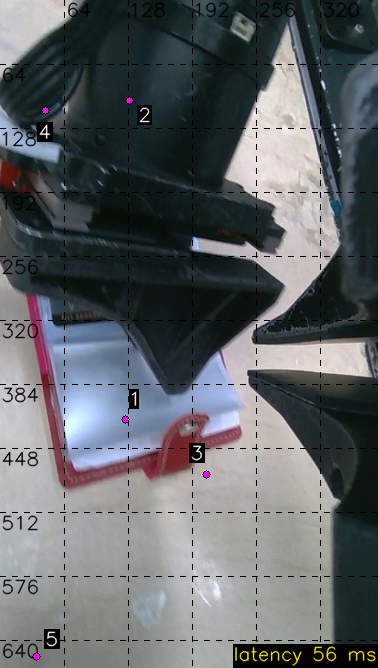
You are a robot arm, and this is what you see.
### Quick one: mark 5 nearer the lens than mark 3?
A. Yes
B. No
A.

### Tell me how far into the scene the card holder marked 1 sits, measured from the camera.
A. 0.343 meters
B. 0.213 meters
B.

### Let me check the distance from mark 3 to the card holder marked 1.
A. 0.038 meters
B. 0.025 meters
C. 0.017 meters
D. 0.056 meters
D.

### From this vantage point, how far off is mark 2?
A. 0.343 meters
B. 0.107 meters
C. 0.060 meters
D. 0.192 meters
B.

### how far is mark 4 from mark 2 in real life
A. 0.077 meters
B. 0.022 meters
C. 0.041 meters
B.

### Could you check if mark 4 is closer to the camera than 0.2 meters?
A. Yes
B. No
A.

